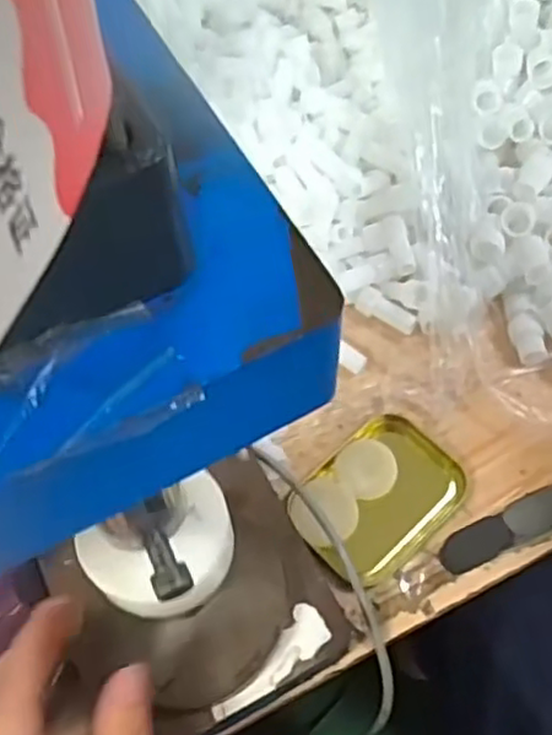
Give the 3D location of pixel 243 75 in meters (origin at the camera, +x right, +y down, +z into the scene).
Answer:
(-0.022, -0.200, 0.516)

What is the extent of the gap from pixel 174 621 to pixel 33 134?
1.030 ft

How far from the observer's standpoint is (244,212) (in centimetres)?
13.2

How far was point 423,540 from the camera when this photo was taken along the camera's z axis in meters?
0.411

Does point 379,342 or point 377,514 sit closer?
point 377,514

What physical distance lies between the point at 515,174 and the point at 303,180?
0.454 feet

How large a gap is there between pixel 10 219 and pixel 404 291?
42.5 centimetres

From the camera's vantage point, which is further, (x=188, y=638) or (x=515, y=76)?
(x=515, y=76)

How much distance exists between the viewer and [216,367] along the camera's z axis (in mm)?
117

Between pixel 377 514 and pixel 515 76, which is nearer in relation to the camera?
pixel 377 514

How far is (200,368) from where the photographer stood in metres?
0.116

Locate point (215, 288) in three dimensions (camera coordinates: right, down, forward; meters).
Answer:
(-0.010, -0.013, 0.123)

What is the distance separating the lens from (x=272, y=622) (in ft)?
1.133

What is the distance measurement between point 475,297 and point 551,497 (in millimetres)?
131

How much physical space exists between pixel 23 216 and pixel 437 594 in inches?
14.53

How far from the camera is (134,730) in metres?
0.295

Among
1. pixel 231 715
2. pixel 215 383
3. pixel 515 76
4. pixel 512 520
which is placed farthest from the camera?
pixel 515 76

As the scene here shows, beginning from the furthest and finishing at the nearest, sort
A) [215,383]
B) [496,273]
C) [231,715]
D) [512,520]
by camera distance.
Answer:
1. [496,273]
2. [512,520]
3. [231,715]
4. [215,383]

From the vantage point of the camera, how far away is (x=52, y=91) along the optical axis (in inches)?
2.93

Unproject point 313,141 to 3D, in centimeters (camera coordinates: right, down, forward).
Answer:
(2.5, -14.7, 48.8)

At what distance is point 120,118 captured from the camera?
4.07 inches

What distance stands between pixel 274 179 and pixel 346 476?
7.82 inches

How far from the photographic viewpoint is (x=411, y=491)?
0.424 metres
